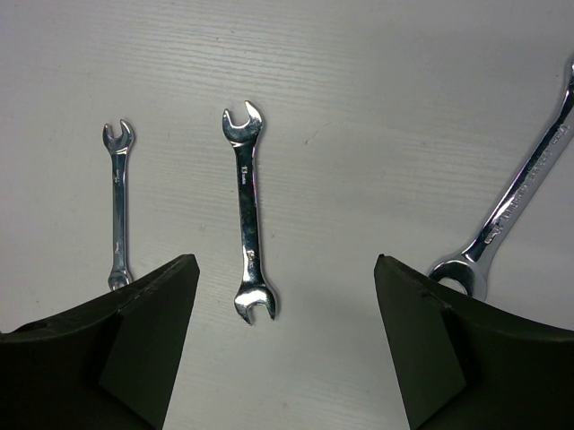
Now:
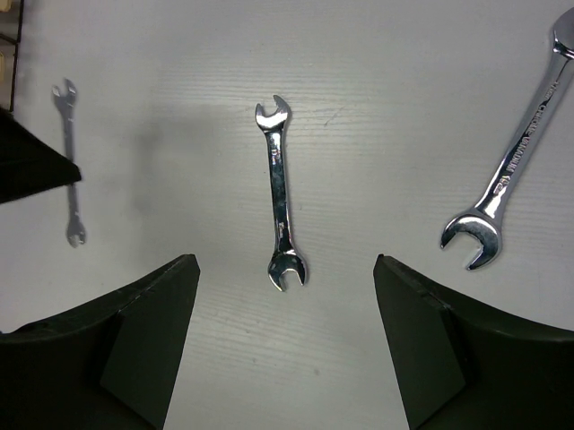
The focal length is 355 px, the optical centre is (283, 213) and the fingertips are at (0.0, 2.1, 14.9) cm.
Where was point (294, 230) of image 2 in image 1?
[265, 260]
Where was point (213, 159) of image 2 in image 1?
[170, 169]
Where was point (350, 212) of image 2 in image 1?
[328, 245]
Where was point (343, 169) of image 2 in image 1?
[323, 196]
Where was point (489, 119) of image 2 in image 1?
[489, 157]
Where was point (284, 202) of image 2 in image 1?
[255, 229]
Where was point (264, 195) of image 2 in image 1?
[231, 217]
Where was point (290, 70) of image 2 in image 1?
[266, 70]
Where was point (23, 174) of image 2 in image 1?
out of view
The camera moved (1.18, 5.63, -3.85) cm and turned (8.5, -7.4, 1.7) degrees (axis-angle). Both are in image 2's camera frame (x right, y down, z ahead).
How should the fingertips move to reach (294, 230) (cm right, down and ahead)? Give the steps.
Match in image 1: (265, 260)
Lens distortion: small
Without the rotation = (265, 260) rotated by (-8.5, 7.4, -1.7) degrees = (313, 315)
Parallax in y = 315 - 230 = 85 px
Pixels from centre = 315 - 213 = 102 px
Depth = (focal length * move down - pixels from centre * move ahead) / parallax = (355 * 5.63 - 102 * (-3.85)) / 85 = (1998.65 - (-392.7)) / 85 = 2391.35 / 85 = 28.1 cm
Right of the camera = (x - centre x) * depth / focal length = (294 - 283) * 28.1 / 355 = 0.9 cm
Down from the camera = (y - centre y) * depth / focal length = (230 - 213) * 28.1 / 355 = 1.3 cm
Offset = (right, down, depth) - fingertips = (0.9, 1.3, 28.1) - (0.0, 2.1, 14.9) = (0.9, -0.8, 13.2) cm
Is that point where the fingertips would close? no
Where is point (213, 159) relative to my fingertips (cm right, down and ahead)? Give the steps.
Match in image 1: (170, 169)
Lens distortion: small
Without the rotation = (170, 169) rotated by (-8.5, 7.4, -1.7) degrees = (219, 225)
Parallax in y = 225 - 159 = 66 px
Pixels from centre = 225 - 213 = 12 px
Depth = (focal length * move down - pixels from centre * move ahead) / parallax = (355 * 5.63 - 12 * (-3.85)) / 66 = (1998.65 - (-46.2)) / 66 = 2044.85 / 66 = 31.0 cm
Right of the camera = (x - centre x) * depth / focal length = (213 - 283) * 31.0 / 355 = -6.1 cm
Down from the camera = (y - centre y) * depth / focal length = (159 - 213) * 31.0 / 355 = -4.7 cm
Offset = (right, down, depth) - fingertips = (-6.1, -4.7, 31.0) - (0.0, 2.1, 14.9) = (-6.1, -6.8, 16.1) cm
Is that point where the fingertips would close? no
